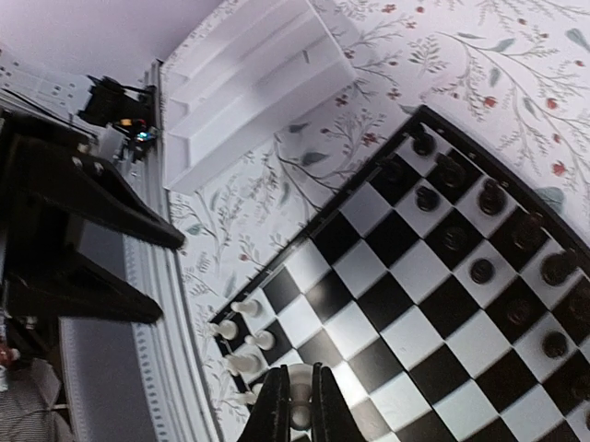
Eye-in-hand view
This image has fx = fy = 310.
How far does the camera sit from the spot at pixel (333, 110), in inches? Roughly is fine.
12 in
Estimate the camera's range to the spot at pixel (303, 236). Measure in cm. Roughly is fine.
26 cm
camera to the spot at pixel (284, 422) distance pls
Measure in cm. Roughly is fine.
7 cm
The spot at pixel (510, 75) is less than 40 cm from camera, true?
yes
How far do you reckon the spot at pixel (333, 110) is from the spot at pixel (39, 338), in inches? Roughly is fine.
46 in
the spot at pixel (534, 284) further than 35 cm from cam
no
